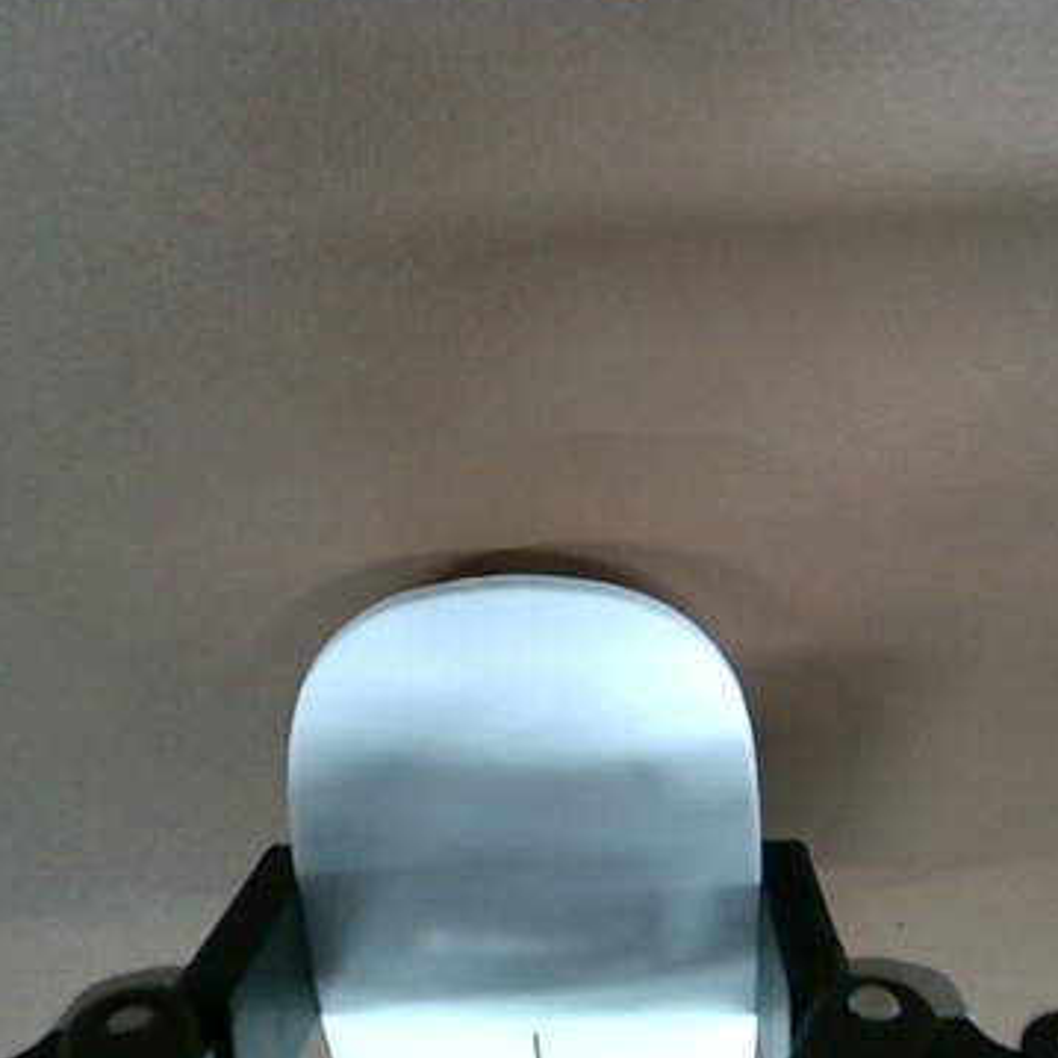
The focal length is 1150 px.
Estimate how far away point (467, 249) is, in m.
0.123
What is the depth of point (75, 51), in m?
0.113
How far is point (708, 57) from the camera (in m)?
0.114
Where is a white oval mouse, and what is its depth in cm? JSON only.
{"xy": [526, 761], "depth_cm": 14.1}
